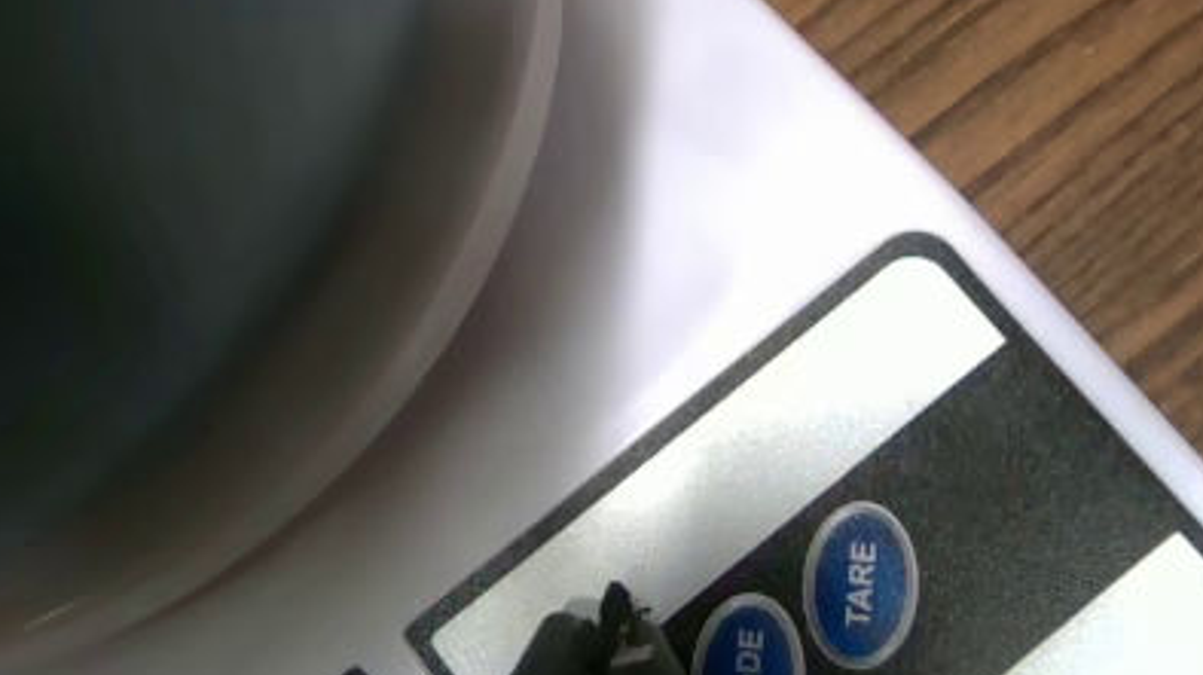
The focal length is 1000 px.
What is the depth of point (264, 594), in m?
0.10
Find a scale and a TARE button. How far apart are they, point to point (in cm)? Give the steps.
Scale: pixel (770, 410), depth ≈ 10.1 cm
TARE button: pixel (859, 584), depth ≈ 9.7 cm
Offset in the image plane ≈ 1.8 cm
Depth offset = 10.1 − 9.7 = 0.4 cm
Total distance = √(offset in the image plane² + depth offset²) = √(1.8² + 0.4²) = 1.8 cm
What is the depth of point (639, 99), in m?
0.11
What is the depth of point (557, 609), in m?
0.10
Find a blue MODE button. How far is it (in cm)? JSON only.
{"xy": [749, 670], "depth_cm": 9.6}
